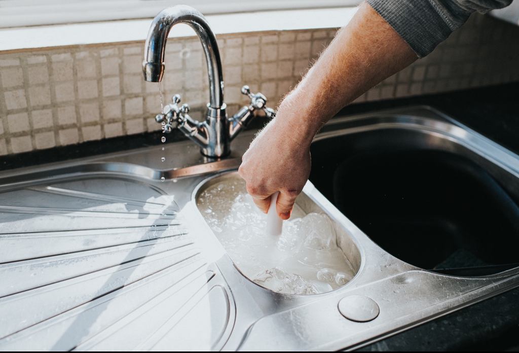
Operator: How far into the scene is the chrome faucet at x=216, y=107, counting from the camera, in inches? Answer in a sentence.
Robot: The distance between the lens and the chrome faucet at x=216, y=107 is 39.8 in.
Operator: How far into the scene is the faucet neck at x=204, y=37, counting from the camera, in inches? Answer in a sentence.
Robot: The distance between the lens and the faucet neck at x=204, y=37 is 37.2 in.
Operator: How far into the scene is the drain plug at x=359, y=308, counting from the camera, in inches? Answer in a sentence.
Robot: The distance between the lens and the drain plug at x=359, y=308 is 30.7 in.
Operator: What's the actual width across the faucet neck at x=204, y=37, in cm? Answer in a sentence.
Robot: The physical width of the faucet neck at x=204, y=37 comes out to 13.7 cm.
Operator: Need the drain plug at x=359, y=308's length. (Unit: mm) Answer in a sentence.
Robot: Measured end to end, the drain plug at x=359, y=308 is approximately 46 mm.
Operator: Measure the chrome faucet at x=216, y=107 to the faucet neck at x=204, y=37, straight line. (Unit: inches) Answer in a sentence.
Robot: Measured in 3D, the distance from the chrome faucet at x=216, y=107 to the faucet neck at x=204, y=37 is 4.4 in.
